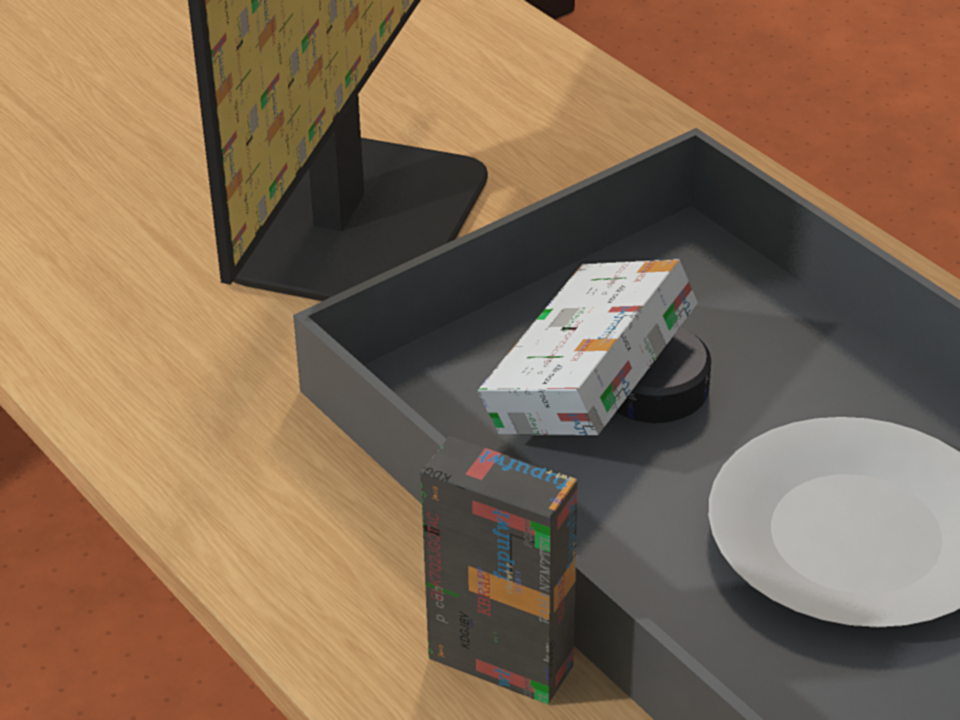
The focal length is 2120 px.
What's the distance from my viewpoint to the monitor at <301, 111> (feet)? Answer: 5 ft.
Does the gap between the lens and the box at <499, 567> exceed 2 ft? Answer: Yep.
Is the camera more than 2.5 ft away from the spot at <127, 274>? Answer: Yep.
